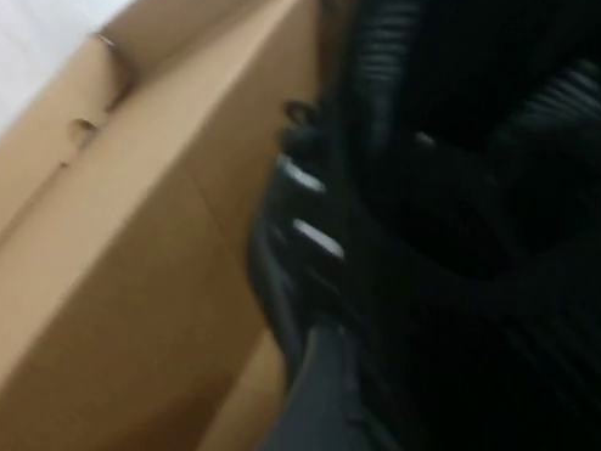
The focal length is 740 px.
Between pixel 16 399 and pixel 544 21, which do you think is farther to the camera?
pixel 16 399

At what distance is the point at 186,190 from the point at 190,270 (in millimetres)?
37

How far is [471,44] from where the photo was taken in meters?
0.15

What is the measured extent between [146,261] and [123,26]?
0.770 feet

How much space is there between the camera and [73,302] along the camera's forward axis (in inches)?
10.93

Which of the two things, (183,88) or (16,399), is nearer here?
(16,399)

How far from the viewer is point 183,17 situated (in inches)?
17.50

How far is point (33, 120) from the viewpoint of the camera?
0.46 m

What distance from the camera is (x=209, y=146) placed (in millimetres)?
326

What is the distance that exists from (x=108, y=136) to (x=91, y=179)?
62mm

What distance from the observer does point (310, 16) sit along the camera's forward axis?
370 millimetres

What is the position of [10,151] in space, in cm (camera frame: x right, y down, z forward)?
(-17.8, -4.6, 45.1)

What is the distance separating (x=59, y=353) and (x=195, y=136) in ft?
0.35

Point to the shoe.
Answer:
[479, 169]

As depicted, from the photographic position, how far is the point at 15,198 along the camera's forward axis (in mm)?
452

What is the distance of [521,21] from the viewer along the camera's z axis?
0.494 feet

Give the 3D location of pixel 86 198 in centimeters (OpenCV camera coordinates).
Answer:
(-10.5, -1.3, 36.1)

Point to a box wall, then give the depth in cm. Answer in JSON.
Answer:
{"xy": [138, 230], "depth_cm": 29.8}

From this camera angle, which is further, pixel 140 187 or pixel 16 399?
pixel 140 187
